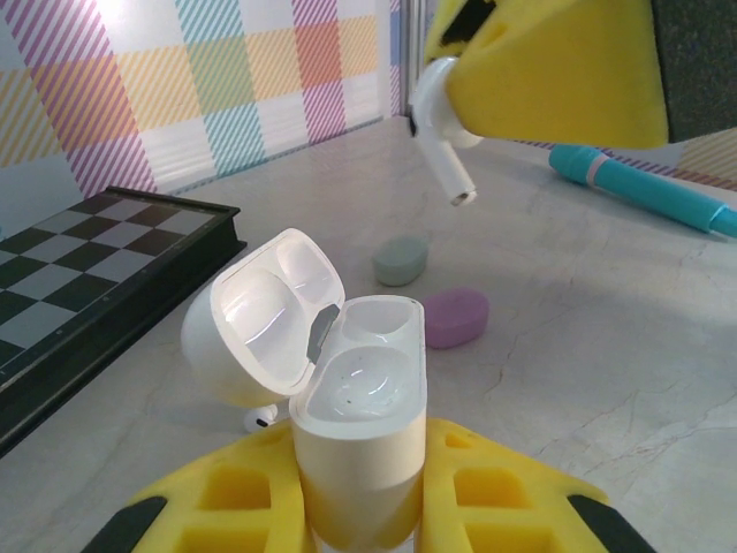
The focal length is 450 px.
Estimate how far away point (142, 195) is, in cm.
48.4
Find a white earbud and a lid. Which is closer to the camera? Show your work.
White earbud: at (259, 417), depth: about 27.9 cm
Lid: at (257, 327), depth: about 7.1 cm
Compare the depths: 7.1 < 27.9
Answer: lid
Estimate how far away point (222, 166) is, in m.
0.66
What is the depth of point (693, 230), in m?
0.47
